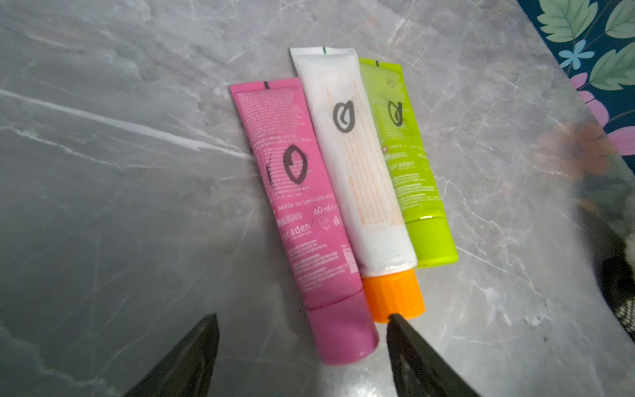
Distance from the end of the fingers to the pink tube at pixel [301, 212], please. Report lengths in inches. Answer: 1.8
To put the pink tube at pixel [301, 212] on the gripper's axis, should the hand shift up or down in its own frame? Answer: up
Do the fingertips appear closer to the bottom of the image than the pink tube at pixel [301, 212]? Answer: yes
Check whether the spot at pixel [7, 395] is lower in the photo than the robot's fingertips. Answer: yes
